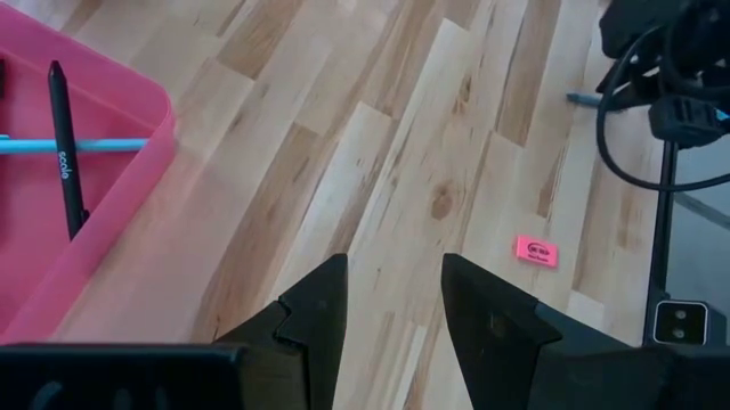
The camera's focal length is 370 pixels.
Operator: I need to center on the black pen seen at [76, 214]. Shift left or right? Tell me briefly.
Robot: Relative to the end effector, the black pen seen at [76, 214] falls on the left.
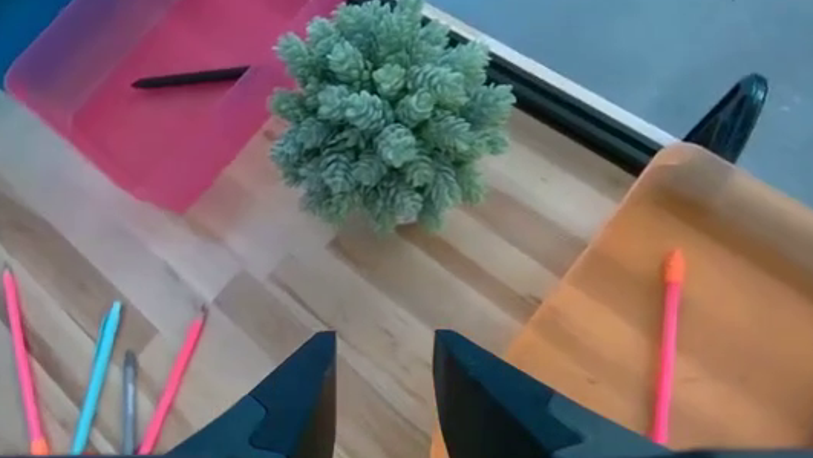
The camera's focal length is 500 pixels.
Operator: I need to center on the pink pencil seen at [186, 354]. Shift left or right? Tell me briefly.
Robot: Relative to the end effector, the pink pencil seen at [186, 354] falls on the left.
